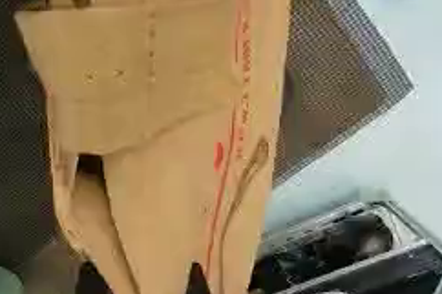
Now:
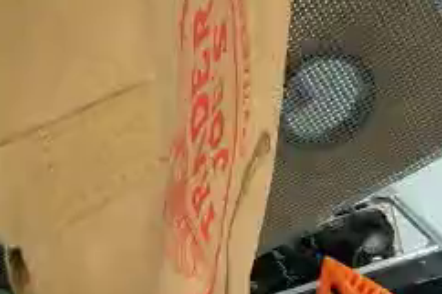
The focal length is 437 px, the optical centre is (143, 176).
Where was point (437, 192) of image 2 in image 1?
[435, 196]
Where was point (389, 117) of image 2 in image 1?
[307, 100]
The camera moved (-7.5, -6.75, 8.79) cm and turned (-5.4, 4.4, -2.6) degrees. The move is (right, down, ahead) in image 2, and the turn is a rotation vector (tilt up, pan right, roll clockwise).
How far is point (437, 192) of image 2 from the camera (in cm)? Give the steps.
Same point in image 1: (435, 196)
Lens distortion: small
Corrected for the turn = (435, 196) rotated by (5.4, -4.4, 2.6) degrees = (388, 167)
Disparity in x = 388 - 437 = -49 px
Pixels from centre = 388 - 143 = 245 px
Depth = (focal length · move right - pixels from centre · move ahead) / disparity = (437 · (-7.5) - 245 · 8.79) / (-49) = (-3277.5 - 2153.55) / (-49) = -5431.05 / (-49) = 110.8 cm
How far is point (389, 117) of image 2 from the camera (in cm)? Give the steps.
Same point in image 1: (307, 100)
Lens distortion: small
Corrected for the turn = (307, 100) rotated by (5.4, -4.4, 2.6) degrees = (277, 66)
Disparity in x = 277 - 389 = -112 px
Pixels from centre = 277 - 143 = 134 px
Depth = (focal length · move right - pixels from centre · move ahead) / disparity = (437 · (-7.5) - 134 · 8.79) / (-112) = (-3277.5 - 1177.86) / (-112) = -4455.36 / (-112) = 39.8 cm
